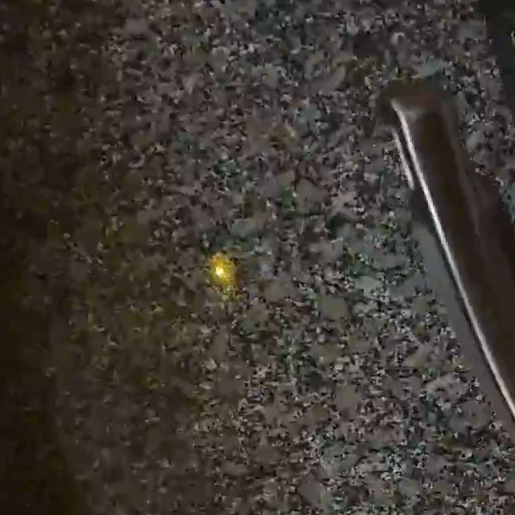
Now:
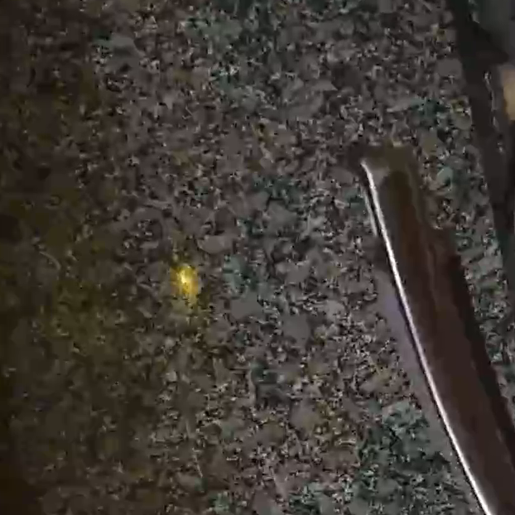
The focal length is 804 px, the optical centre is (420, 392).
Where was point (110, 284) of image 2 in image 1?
[142, 275]
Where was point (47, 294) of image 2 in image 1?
[81, 290]
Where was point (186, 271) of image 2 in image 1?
[218, 257]
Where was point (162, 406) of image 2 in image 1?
[204, 395]
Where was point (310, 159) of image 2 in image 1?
[336, 133]
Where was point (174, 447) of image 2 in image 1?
[218, 436]
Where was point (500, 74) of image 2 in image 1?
out of view
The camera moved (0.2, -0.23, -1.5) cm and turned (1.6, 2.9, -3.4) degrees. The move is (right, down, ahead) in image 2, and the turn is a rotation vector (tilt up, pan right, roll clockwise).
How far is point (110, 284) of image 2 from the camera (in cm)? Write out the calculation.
Same point in image 1: (142, 275)
Lens distortion: small
With the camera's turn undone = (142, 275) rotated by (-1.6, -2.9, 3.4) degrees = (104, 278)
Parallax in x = 104 - 110 = -6 px, too small to triangulate
Depth ≈ 60.2 cm
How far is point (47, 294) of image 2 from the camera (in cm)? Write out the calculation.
Same point in image 1: (81, 290)
Lens distortion: too large to triangulate
Depth ≈ 59.9 cm
